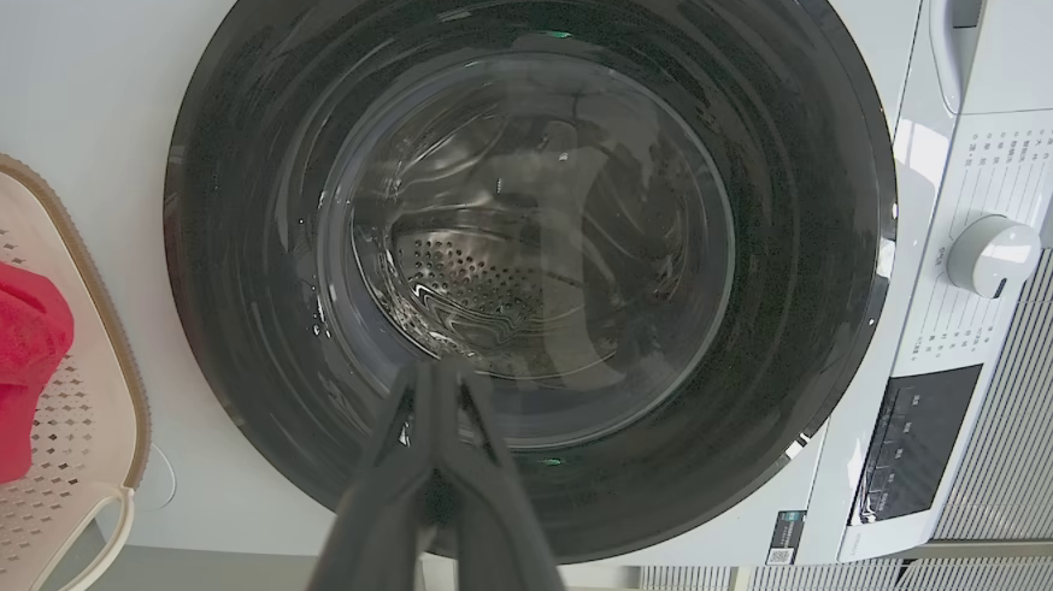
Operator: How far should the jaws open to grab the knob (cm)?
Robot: 5.0 centimetres.
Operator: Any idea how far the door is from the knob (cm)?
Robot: 29.5 centimetres.
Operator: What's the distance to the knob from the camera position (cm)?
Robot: 36.1 centimetres.
